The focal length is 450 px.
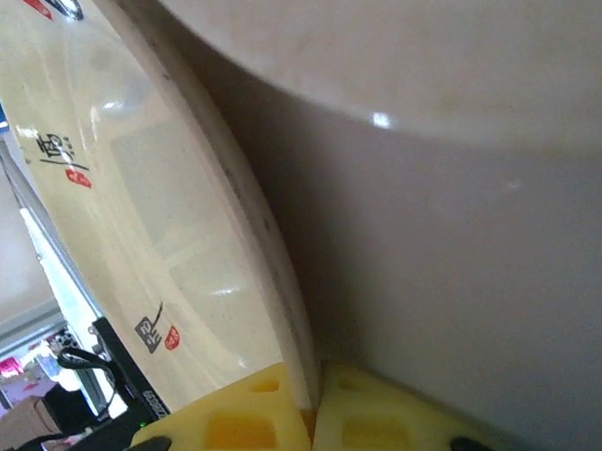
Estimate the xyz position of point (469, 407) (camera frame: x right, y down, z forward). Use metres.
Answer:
(0.025, 0.027, 0.066)

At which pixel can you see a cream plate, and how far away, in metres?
(136, 215), 0.149 metres

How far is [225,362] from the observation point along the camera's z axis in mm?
131

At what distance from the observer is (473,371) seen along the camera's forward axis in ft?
0.21

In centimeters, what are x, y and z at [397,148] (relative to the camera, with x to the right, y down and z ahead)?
(1.2, -1.0, 5.6)

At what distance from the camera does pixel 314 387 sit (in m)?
0.08

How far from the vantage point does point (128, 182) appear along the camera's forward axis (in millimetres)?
143

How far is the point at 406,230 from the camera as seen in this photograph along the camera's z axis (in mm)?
61

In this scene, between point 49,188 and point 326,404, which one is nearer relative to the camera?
point 326,404

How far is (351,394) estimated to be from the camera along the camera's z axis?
0.08 m

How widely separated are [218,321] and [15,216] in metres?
0.47

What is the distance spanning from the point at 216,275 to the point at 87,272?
85 millimetres

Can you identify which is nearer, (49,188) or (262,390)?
(262,390)

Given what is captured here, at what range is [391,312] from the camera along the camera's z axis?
71mm

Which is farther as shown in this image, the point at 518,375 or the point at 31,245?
the point at 31,245

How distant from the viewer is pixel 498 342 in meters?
0.06

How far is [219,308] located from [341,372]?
0.05 m

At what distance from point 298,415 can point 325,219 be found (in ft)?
0.10
